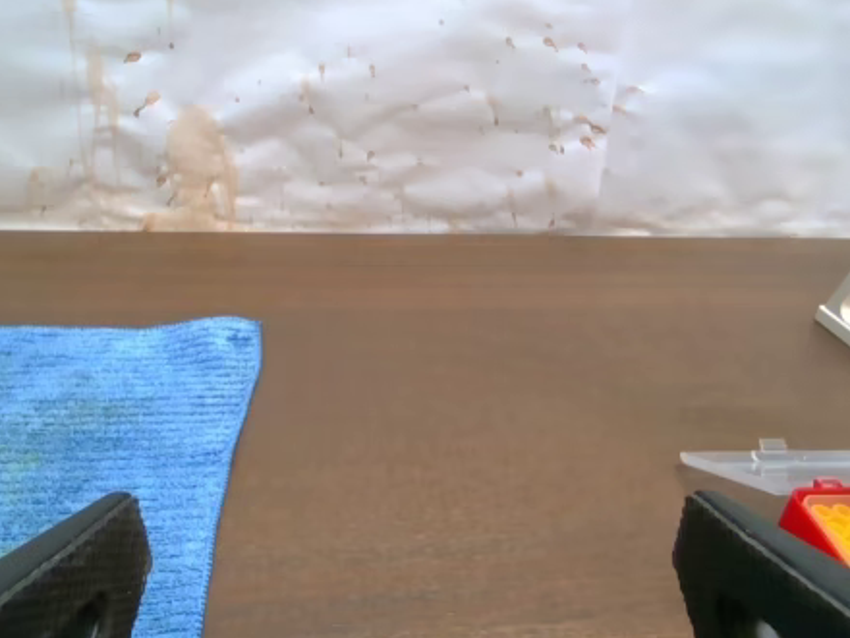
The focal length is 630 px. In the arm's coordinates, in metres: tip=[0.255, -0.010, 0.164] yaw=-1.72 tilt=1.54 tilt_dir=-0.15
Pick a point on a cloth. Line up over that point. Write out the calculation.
Cloth: at (4, 441)
Where the gripper would land: below the picture
Offset right in the picture ≈ -0.218 m
Offset up in the picture ≈ 0.182 m
Picture right, in the arm's axes = (cos(yaw), sin(yaw)) = (cos(-1.72), sin(-1.72)) = (-0.149, -0.989)
Picture up, in the arm's axes = (-sin(yaw), cos(yaw)) = (0.989, -0.149)
Move = offset right × picture right + offset up × picture up = -0.218 × (-0.149, -0.989) + 0.182 × (0.989, -0.149) = (0.212, 0.188) m
New position = tip + move = (0.255, -0.010) + (0.212, 0.188) = (0.467, 0.178) m
Distance to move = √(0.212² + 0.188²) = 0.283 m
Lined up before the move (within 0.02 m)? 0.283 ≥ 0.02, so no
